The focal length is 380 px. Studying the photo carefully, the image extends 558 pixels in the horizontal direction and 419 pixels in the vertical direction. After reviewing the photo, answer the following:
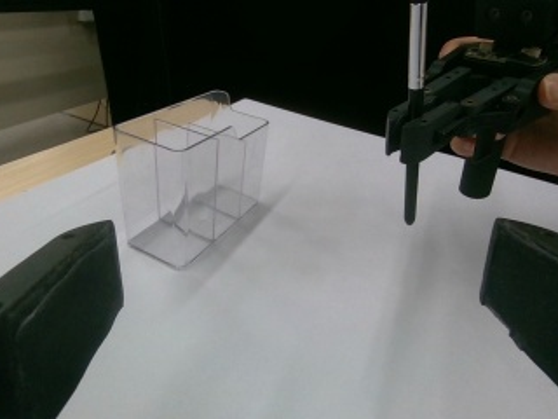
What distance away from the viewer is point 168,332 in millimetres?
237

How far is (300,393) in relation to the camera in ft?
0.709

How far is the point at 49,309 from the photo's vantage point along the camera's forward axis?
64 mm

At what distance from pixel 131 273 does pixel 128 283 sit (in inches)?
0.43

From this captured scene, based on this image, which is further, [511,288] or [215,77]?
[215,77]

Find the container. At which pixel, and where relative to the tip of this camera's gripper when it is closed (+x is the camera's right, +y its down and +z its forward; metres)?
(190,187), offset (-0.065, -0.022, 0.143)

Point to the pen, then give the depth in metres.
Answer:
[417,53], 0.181 metres

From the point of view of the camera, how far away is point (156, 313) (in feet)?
0.814

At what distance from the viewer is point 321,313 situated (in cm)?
26.9

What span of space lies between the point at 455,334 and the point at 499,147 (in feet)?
0.456

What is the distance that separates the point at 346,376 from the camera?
23.1 centimetres

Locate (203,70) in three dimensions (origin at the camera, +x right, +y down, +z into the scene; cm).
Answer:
(-23.0, -41.9, 113.4)

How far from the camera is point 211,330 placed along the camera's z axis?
9.57 inches

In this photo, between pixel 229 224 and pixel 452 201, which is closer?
pixel 229 224

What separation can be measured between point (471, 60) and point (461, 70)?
10mm

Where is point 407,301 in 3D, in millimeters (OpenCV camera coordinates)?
(97, 70, 292)

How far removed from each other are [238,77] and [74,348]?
107.2cm

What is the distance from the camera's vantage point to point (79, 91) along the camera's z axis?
1676 millimetres

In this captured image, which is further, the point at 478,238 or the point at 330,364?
the point at 478,238
